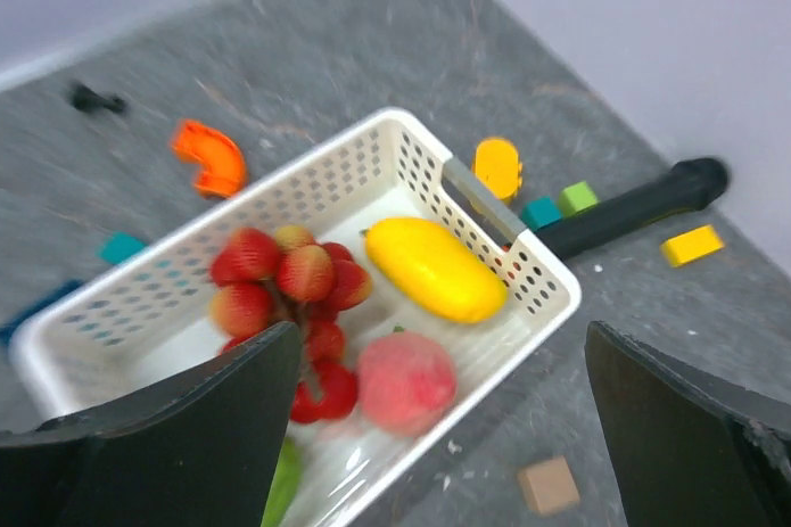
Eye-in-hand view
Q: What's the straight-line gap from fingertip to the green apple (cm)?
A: Distance is 20.9 cm.
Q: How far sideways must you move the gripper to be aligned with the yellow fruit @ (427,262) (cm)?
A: I'd say 1.4 cm to the left.
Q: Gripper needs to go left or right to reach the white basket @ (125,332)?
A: The answer is left.
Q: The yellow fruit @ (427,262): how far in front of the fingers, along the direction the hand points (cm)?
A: Roughly 16.2 cm.
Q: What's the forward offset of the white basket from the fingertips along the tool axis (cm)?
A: It's 10.5 cm.
